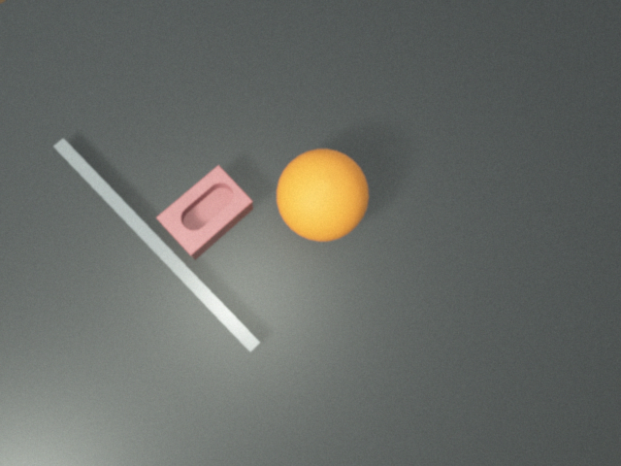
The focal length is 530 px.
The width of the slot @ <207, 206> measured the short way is 2.1cm.
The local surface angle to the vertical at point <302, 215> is 38 degrees.
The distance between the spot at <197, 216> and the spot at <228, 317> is 8.7cm.
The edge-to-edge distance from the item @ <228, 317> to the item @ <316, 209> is 8.1cm.
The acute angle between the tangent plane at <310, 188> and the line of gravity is 68 degrees.
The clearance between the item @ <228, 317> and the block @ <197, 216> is 0.8cm.
